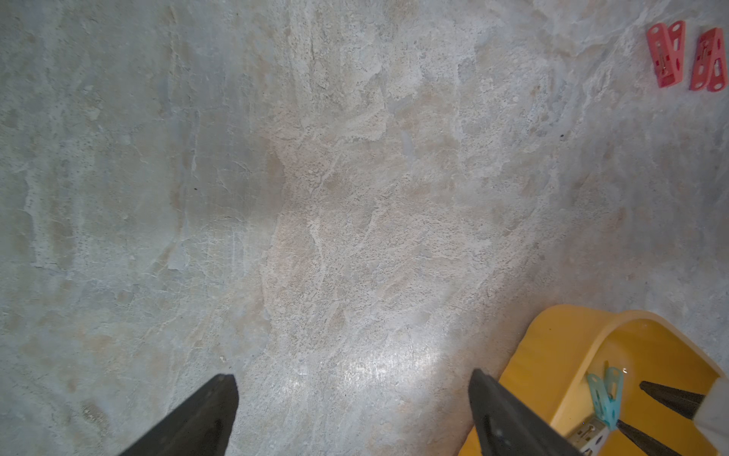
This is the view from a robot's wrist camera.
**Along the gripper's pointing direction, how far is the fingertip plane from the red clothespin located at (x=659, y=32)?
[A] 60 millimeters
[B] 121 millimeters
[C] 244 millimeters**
C

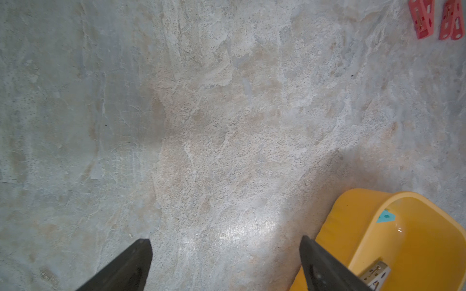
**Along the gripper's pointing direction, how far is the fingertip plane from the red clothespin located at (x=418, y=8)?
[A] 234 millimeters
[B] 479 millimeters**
A

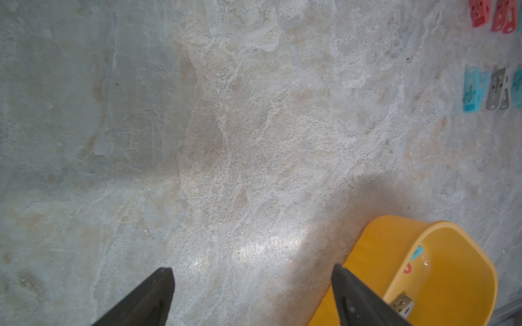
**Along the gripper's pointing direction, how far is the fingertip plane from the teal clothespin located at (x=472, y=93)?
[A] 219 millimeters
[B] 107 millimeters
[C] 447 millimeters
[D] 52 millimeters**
A

